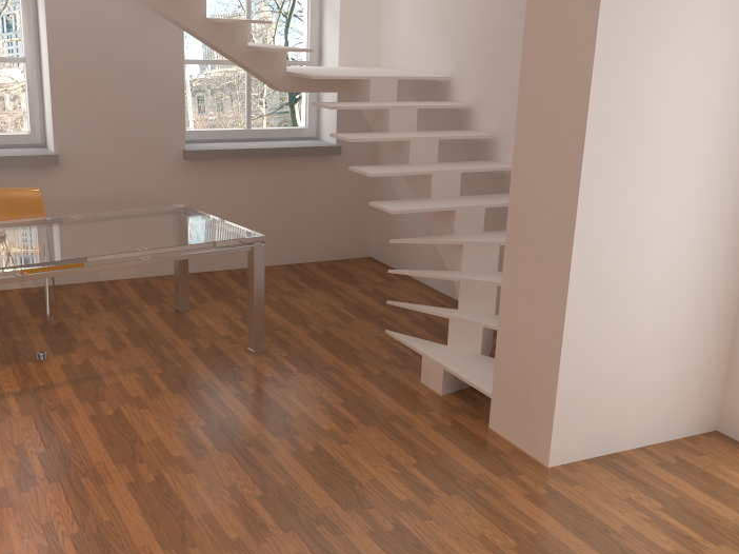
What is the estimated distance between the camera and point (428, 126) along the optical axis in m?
7.29

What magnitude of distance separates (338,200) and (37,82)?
2573 mm

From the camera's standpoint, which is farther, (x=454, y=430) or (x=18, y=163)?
(x=18, y=163)

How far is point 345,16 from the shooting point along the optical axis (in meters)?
7.65

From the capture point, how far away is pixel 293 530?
3.81 metres

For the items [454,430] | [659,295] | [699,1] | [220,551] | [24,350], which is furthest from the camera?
[24,350]

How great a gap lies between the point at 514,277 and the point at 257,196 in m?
3.56

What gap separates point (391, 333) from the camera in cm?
574

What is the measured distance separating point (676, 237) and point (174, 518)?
104 inches

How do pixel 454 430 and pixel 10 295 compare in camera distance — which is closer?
pixel 454 430

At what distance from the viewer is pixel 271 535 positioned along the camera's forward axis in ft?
12.4

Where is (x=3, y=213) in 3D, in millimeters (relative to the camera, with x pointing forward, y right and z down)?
(6341, -2495, -433)

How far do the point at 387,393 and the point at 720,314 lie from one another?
1814 millimetres

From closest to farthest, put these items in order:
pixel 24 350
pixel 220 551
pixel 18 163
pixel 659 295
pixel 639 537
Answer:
pixel 220 551, pixel 639 537, pixel 659 295, pixel 24 350, pixel 18 163

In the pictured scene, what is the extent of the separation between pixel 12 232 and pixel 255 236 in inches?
56.2

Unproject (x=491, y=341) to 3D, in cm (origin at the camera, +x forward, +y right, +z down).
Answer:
(559, 73, 39)

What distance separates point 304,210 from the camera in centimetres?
791

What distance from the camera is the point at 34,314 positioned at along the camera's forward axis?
639 centimetres

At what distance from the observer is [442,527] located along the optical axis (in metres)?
3.89

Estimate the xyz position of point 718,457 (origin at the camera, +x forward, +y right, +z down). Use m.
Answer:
(4.66, 1.74, 0.90)

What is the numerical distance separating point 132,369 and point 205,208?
2299 mm

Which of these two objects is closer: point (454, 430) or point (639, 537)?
point (639, 537)

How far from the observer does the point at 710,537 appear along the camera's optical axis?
391 centimetres
